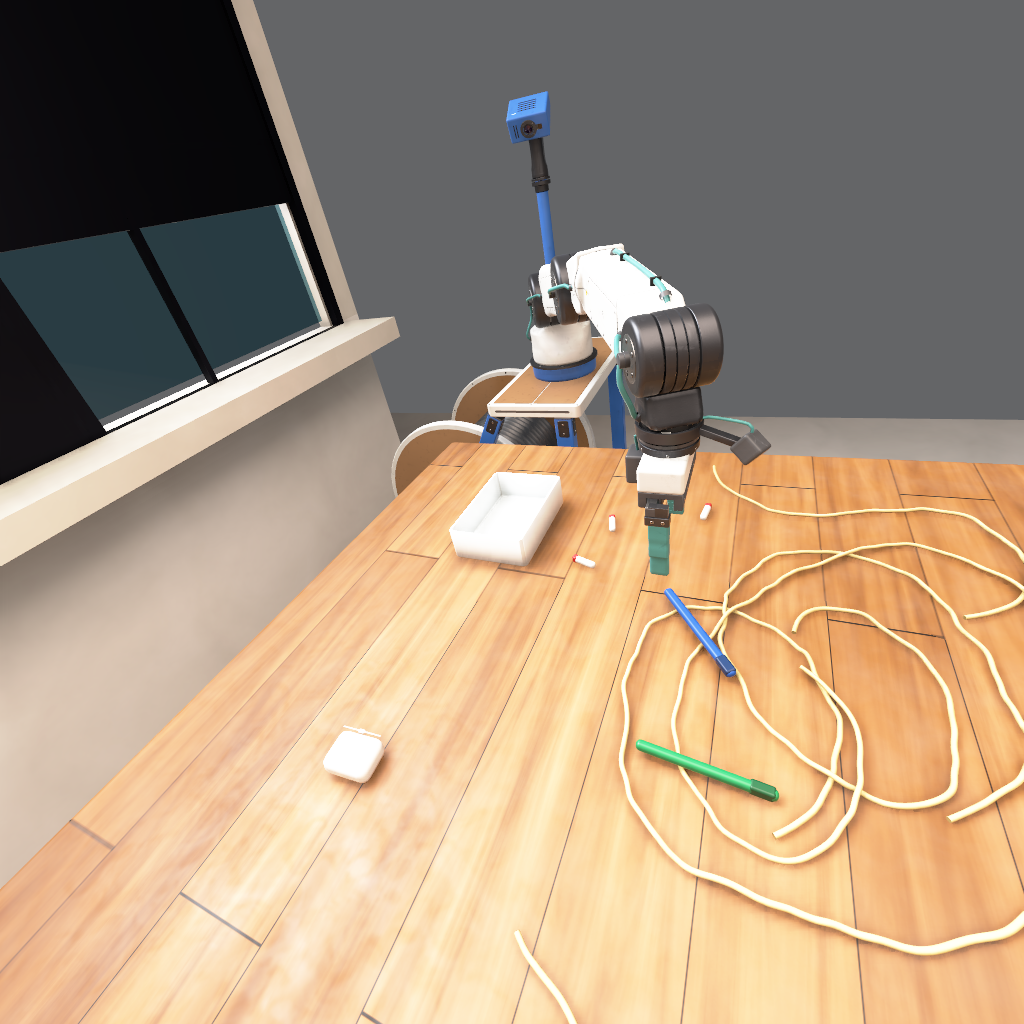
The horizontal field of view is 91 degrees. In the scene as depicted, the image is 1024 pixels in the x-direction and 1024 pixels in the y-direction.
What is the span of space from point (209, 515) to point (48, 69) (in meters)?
1.042

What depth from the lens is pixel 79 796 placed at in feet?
4.088

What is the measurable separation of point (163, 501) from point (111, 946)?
3.742 ft

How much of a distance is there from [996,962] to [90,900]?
2.689 feet

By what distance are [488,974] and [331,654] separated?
45.1cm

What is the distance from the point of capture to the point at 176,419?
119.7 centimetres

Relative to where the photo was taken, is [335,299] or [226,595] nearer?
[226,595]

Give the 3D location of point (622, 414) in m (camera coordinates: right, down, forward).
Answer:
(0.367, -0.324, 1.648)

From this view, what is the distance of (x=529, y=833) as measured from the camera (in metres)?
0.499

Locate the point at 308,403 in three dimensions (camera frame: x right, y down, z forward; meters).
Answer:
(-0.728, -0.388, 1.776)

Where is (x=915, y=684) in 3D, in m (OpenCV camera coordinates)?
(0.451, 0.193, 0.555)

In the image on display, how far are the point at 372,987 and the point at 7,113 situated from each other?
63.23 inches

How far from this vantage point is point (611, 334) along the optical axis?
57.5 centimetres

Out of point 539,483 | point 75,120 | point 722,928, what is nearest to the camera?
point 722,928

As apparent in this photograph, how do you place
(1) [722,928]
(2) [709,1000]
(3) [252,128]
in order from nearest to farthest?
(2) [709,1000], (1) [722,928], (3) [252,128]

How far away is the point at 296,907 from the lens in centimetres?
48.1

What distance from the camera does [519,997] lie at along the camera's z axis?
401mm

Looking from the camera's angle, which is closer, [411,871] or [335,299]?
[411,871]

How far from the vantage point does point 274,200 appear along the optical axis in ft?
5.079

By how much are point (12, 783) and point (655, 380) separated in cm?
160.7

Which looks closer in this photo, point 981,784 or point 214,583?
point 981,784

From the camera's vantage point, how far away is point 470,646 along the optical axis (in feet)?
2.340

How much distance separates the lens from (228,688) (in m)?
0.728
